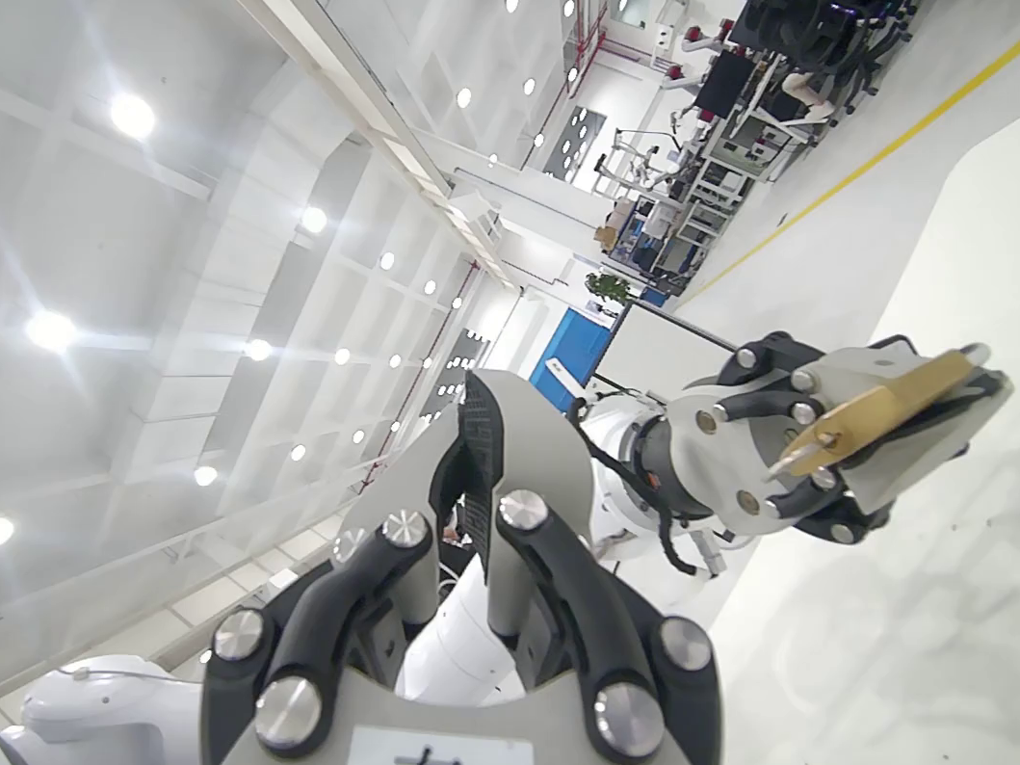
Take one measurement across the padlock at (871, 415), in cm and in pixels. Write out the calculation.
Physical size ≈ 1.3 cm
Endpoints: (859, 395), (883, 435)
Apparent size = √((883 - 859)² + (435 - 395)²) = 47 px
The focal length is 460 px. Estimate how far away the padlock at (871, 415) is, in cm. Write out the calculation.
Distance from the camera = focal length × physical size / apparent size = 460 × 1.3 / 47 = 12.7 cm
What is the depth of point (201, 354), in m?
3.962
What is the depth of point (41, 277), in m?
2.871
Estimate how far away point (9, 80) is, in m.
2.306
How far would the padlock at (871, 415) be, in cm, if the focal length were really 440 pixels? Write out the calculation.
Distance from the camera = focal length × physical size / apparent size = 440 × 1.3 / 47 = 12.2 cm
